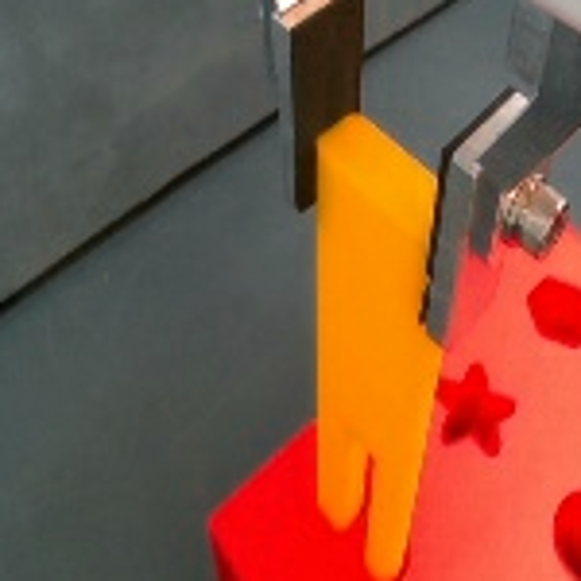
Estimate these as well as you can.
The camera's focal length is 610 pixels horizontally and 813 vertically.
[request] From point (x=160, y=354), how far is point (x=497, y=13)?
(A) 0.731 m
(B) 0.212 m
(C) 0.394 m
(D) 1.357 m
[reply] C
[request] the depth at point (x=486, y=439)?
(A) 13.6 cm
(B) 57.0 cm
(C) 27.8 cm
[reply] C
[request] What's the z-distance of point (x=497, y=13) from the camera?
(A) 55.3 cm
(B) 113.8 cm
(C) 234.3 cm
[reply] A
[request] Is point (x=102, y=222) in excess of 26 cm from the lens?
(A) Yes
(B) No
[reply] A
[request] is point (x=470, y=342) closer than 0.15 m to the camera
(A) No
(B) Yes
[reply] A
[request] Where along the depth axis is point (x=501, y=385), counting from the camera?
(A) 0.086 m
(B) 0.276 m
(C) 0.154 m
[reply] B
